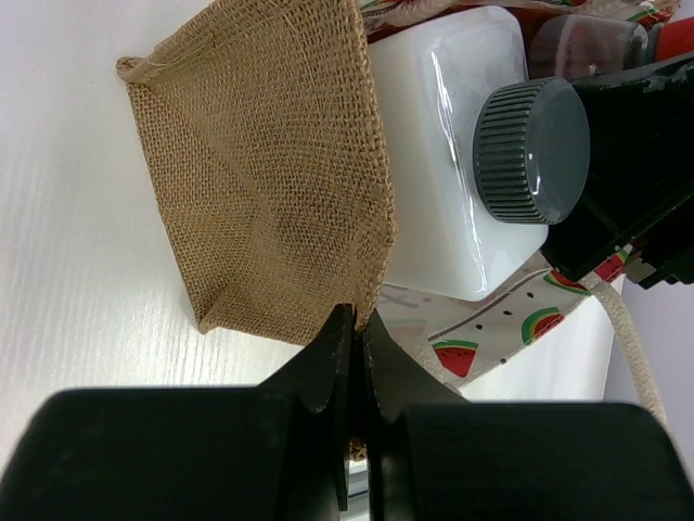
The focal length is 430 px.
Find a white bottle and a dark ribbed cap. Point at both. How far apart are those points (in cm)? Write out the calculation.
White bottle: pixel (439, 70), depth ≈ 9.6 cm
Dark ribbed cap: pixel (531, 149), depth ≈ 9.6 cm
Gap in the image plane ≈ 2.8 cm
Depth gap = 9.6 - 9.6 = 0.0 cm
Straight-line distance = sqrt(gap in the image plane^2 + depth gap^2) = sqrt(2.8^2 + 0.0^2) = 2.8 cm
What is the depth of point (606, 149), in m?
0.121
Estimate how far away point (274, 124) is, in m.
0.126
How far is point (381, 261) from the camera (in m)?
0.109
